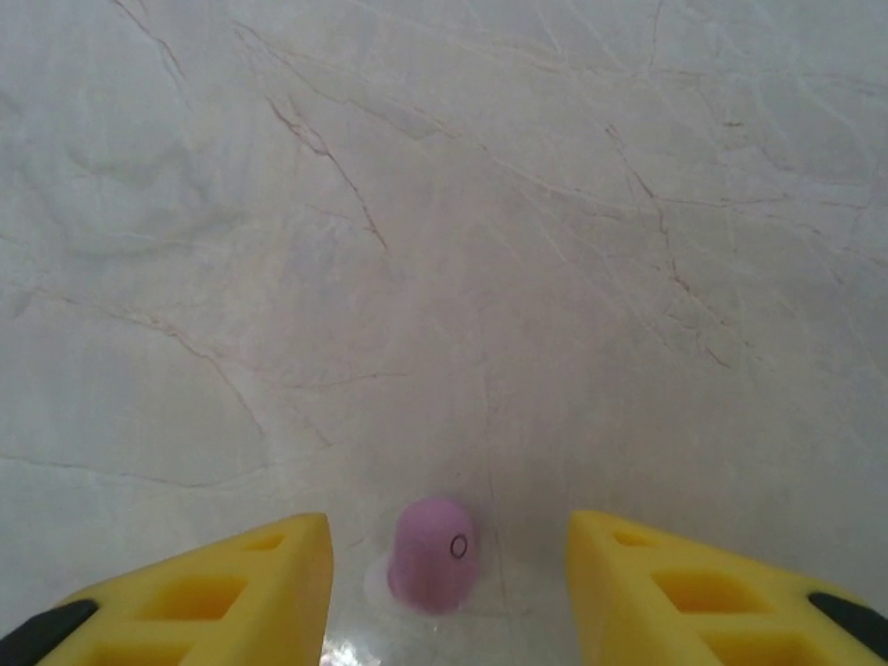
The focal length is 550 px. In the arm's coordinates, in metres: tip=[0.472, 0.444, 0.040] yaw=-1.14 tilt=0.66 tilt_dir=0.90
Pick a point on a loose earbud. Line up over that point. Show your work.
Loose earbud: pixel (434, 552)
Going straight down, the gripper lands at: (460, 529)
Gap right in the picture ~ -0.004 m
Gap up in the picture ~ -0.004 m
Picture right, in the arm's axes = (cos(yaw), sin(yaw)) = (cos(-1.14), sin(-1.14)) = (0.418, -0.909)
Picture up, in the arm's axes = (-sin(yaw), cos(yaw)) = (0.909, 0.418)
Move = gap right * picture right + gap up * picture up = -0.004 * (0.418, -0.909) + (-0.004) * (0.909, 0.418) = (-0.005, 0.002) m
Target = tip + move = (0.472, 0.444) + (-0.005, 0.002) = (0.467, 0.446) m
Distance to move = sqrt((-0.005)**2 + 0.002**2) = 0.005 m
Lined up before the move (within 0.02 m)? 0.005 < 0.02, so yes
